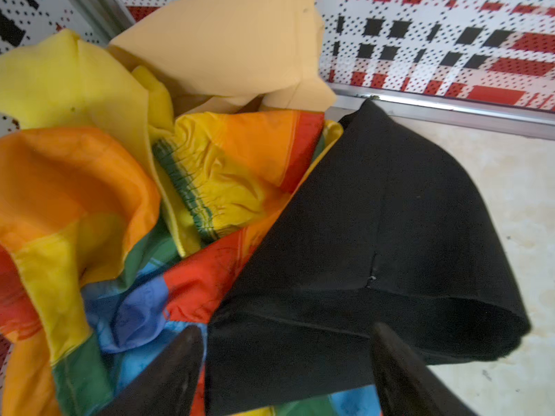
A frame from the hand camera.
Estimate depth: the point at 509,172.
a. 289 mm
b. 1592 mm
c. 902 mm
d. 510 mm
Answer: a
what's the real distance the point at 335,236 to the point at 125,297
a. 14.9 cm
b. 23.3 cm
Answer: a
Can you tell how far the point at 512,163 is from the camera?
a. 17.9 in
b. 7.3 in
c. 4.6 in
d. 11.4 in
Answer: d
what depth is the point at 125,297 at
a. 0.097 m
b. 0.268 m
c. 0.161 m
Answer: c
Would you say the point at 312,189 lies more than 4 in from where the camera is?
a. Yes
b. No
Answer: a
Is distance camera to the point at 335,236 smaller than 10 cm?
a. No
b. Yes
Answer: a
